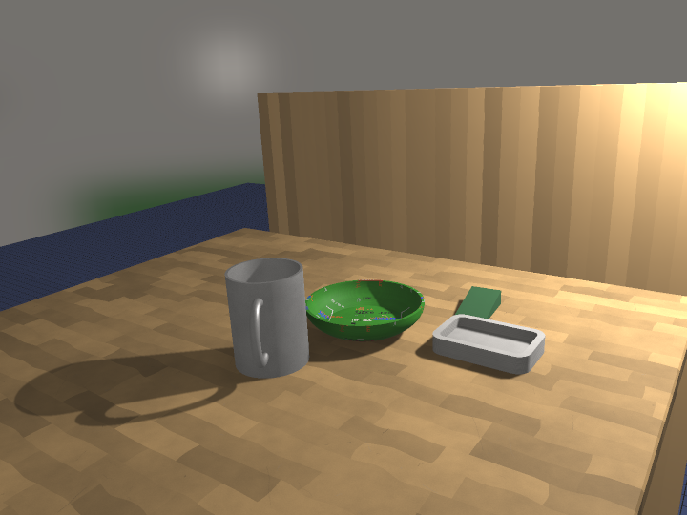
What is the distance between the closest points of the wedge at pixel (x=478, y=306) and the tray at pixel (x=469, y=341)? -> ~0.9 cm.
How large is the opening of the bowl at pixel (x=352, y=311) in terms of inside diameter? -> ~14.1 cm.
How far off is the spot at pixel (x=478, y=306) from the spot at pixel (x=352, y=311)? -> ~16.3 cm.
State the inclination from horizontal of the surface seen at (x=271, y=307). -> ~90°.
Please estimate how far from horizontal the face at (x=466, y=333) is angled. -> ~0°.
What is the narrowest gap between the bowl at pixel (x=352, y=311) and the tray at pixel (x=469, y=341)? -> ~2.6 cm.
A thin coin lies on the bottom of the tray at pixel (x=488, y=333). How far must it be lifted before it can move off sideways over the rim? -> ~1.2 cm.
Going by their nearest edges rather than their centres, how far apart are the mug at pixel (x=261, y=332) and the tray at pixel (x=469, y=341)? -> ~14.1 cm.
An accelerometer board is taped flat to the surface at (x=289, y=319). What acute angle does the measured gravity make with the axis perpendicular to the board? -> ~90°.
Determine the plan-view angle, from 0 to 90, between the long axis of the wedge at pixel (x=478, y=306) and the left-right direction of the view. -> ~60°.
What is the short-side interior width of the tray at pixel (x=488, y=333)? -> ~5.9 cm.
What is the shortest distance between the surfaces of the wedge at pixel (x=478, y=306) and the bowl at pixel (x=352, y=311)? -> ~4.3 cm.
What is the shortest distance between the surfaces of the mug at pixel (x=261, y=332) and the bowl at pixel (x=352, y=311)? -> ~1.5 cm.
